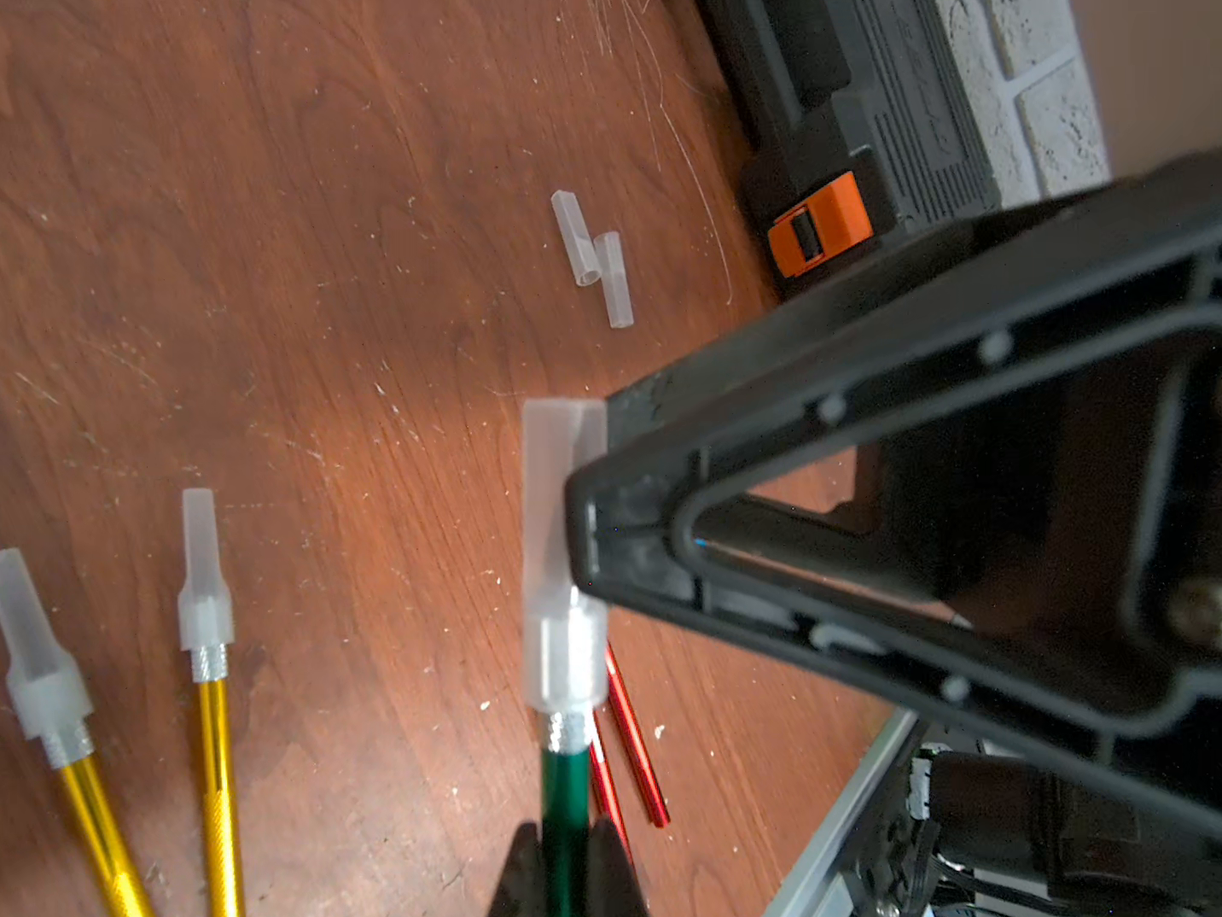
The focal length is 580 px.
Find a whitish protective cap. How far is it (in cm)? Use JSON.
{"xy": [203, 600], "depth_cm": 15.2}
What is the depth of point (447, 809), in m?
0.19
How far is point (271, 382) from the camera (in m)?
0.18
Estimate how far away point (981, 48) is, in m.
0.46
